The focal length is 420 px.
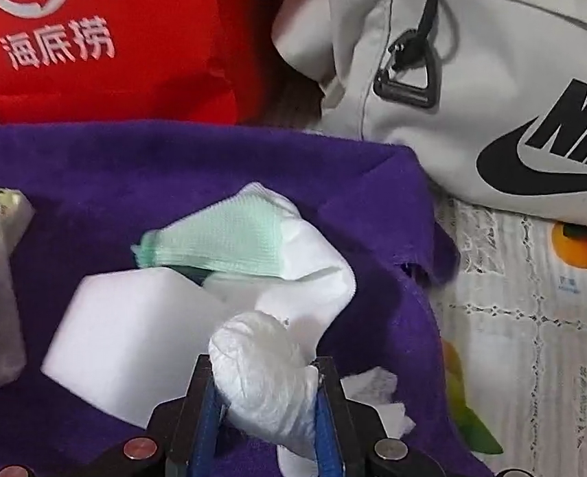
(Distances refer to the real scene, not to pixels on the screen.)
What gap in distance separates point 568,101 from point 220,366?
0.193 metres

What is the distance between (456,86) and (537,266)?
112 mm

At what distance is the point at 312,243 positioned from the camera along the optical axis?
15.7cm

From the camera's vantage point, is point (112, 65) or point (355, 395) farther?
point (112, 65)

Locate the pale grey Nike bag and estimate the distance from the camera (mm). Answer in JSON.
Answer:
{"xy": [531, 69], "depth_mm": 165}

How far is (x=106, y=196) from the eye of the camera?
0.813 feet

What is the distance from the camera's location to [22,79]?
24.1cm

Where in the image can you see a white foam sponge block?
(126,336)

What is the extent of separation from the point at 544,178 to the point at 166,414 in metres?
0.209

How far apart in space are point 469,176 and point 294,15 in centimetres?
13.4

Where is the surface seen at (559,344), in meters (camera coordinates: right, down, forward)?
(0.141, 0.053, 0.186)

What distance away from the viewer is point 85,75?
0.230 m

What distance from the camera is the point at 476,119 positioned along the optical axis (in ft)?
0.622

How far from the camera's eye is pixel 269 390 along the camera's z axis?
10.8 centimetres

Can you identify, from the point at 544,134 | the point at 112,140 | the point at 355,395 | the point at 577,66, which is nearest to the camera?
the point at 355,395

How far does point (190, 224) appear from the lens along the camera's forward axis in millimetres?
172

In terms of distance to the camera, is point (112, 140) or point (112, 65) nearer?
point (112, 65)

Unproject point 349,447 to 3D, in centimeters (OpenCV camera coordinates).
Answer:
(1.2, 4.2, 7.7)

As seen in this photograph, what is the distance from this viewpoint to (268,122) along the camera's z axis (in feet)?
0.960
